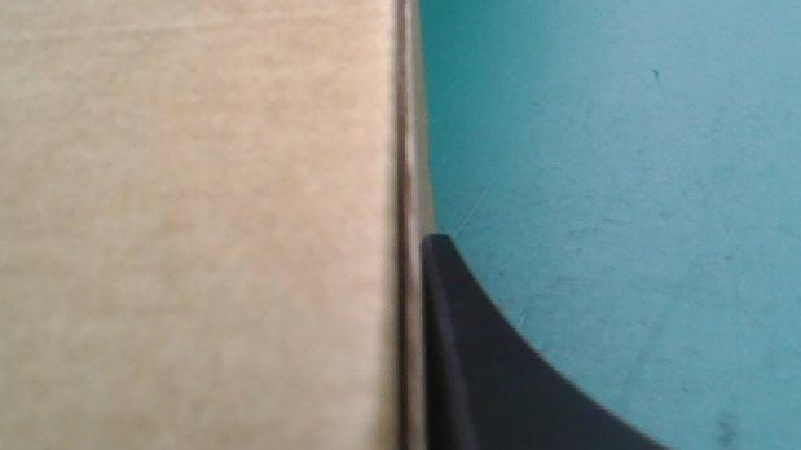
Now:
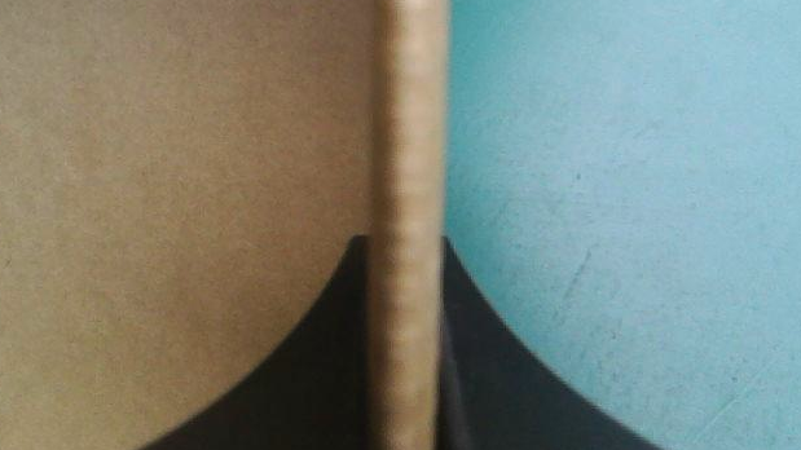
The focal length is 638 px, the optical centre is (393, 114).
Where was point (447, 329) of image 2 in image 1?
on the gripper
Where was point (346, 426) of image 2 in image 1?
on the gripper
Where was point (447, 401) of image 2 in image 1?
on the gripper
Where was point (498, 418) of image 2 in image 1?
on the gripper
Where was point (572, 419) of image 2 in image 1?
on the gripper
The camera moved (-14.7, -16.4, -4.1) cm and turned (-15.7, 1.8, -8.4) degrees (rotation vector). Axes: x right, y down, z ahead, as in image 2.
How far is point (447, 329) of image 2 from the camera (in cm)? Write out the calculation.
In image 1: it moves with the camera, so can't triangulate
Depth ~ 8.5 cm
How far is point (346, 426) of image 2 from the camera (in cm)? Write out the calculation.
In image 1: it moves with the camera, so can't triangulate
Depth ~ 6.4 cm
